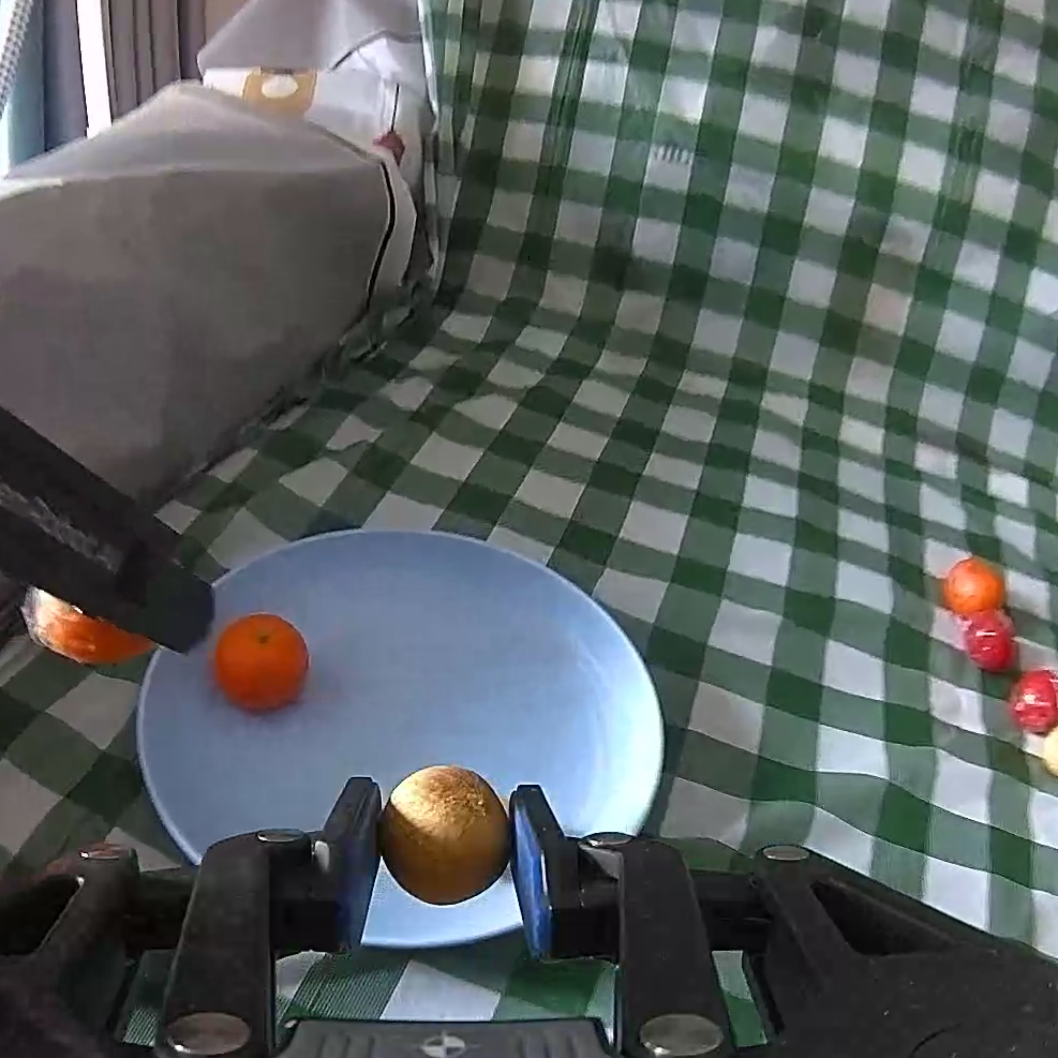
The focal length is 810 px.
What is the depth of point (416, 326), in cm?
55.8
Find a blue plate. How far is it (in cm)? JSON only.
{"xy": [456, 583], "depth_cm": 35.5}
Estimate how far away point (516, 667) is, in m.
0.330
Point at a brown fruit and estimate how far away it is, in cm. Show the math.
Position in the image: (445, 835)
Opposite edges: (444, 765), (444, 906)
Span in the image = 906 - 765 = 141 px
Physical span ≈ 2.3 cm
Depth = focal length × physical span / span in the image = 810 × 2.3 / 141 = 13.2 cm
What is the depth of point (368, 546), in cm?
35.7
